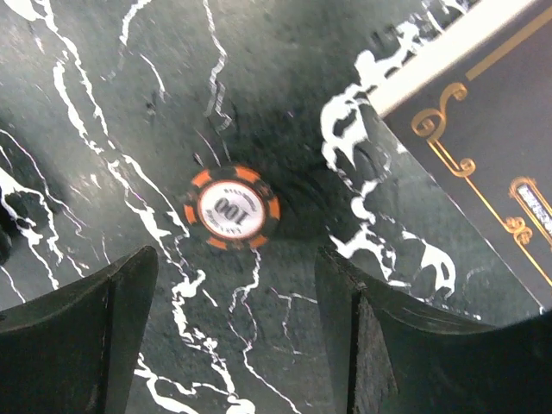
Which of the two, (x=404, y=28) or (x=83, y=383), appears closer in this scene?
(x=83, y=383)

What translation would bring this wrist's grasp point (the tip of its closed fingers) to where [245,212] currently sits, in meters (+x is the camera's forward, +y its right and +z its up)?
(0.009, 0.004, 0.017)

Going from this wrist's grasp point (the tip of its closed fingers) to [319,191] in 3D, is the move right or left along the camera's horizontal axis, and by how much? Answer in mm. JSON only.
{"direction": "right", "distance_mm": 34}

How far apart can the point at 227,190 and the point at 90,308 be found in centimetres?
7.7

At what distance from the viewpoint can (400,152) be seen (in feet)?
0.459

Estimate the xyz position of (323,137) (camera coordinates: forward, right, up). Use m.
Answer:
(0.139, 0.017, 0.026)

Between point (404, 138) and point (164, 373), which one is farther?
point (164, 373)

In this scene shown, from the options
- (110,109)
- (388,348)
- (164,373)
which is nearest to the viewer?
(388,348)

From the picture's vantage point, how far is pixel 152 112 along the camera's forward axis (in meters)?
0.140

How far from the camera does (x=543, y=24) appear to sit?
101mm

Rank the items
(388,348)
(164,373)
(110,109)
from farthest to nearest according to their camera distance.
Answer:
1. (164,373)
2. (110,109)
3. (388,348)

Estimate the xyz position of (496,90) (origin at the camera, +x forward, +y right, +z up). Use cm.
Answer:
(11.0, 6.3, 3.3)

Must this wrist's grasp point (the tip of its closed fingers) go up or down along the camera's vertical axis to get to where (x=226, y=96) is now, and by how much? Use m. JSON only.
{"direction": "up", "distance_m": 0.059}

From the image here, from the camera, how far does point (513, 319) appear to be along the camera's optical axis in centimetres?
17.4

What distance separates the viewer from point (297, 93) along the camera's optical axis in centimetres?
13.2

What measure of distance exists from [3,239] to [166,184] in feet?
0.261

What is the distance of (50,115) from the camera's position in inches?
5.63

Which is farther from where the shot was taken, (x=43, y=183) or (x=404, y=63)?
(x=43, y=183)

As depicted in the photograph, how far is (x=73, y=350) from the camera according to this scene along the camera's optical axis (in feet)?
0.253

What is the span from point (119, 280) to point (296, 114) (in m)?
0.082

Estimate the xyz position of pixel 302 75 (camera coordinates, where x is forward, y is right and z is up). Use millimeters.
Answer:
(129, 9, 45)

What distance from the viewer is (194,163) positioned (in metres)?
0.149

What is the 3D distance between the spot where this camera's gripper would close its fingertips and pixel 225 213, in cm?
1.9

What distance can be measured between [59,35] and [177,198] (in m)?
0.073

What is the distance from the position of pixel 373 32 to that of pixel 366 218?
6.9 centimetres

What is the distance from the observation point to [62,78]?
135 millimetres

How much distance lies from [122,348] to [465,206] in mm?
122
